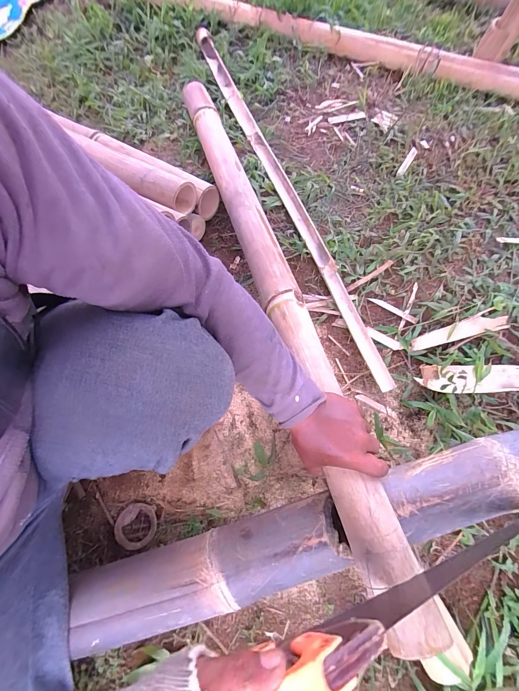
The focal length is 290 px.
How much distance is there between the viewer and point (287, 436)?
577 millimetres

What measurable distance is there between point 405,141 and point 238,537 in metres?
1.072

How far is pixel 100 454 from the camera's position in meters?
0.238

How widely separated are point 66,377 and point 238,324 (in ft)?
0.516

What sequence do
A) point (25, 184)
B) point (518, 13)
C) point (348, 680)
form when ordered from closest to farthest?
point (25, 184) < point (348, 680) < point (518, 13)

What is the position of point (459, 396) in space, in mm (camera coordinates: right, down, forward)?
(401, 102, 587)

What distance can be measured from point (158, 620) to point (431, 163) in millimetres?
1140

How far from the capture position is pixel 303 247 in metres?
0.692

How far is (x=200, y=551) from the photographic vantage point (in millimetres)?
410

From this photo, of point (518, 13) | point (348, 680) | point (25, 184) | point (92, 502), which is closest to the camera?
point (25, 184)

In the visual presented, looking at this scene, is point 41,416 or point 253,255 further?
point 253,255

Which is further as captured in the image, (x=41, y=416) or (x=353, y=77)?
(x=353, y=77)

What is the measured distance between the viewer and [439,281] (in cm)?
67.1

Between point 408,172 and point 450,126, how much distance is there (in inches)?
10.63

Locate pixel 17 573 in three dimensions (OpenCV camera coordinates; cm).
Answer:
(-29.7, 28.0, 35.9)

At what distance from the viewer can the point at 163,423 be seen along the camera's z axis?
0.208m

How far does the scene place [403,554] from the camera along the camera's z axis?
1.123 feet

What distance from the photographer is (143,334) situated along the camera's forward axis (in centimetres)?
21.5

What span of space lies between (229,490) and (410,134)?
106.3cm

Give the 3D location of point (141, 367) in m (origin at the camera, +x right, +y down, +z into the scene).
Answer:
(-0.083, 0.015, 0.204)

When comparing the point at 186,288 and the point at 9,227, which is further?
the point at 186,288

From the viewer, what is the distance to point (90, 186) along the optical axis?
186mm

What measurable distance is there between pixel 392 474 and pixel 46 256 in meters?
0.474
